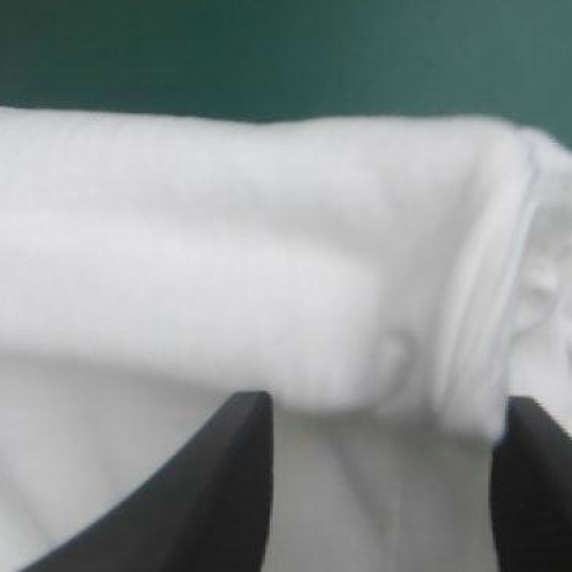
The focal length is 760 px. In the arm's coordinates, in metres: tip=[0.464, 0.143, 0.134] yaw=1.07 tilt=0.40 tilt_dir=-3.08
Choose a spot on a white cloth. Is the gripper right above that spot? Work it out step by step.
White cloth: at (93, 275)
Where the gripper would land: (415, 405)
Error right in the picture ≈ -0.069 m
Error up in the picture ≈ 0.024 m
Picture right, in the arm's axes = (cos(yaw), sin(yaw)) = (cos(1.07), sin(1.07)) = (0.480, 0.877)
Picture up, in the arm's axes = (-sin(yaw), cos(yaw)) = (-0.877, 0.480)
Move = error right * picture right + error up * picture up = -0.069 * (0.480, 0.877) + 0.024 * (-0.877, 0.480) = (-0.054, -0.049) m
Target = tip + move = (0.464, 0.143) + (-0.054, -0.049) = (0.410, 0.094) m
Length of the move = sqrt((-0.054)^2 + (-0.049)^2) = 0.073 m
Lined up (within 0.02 m)? 0.073 >= 0.02, so no
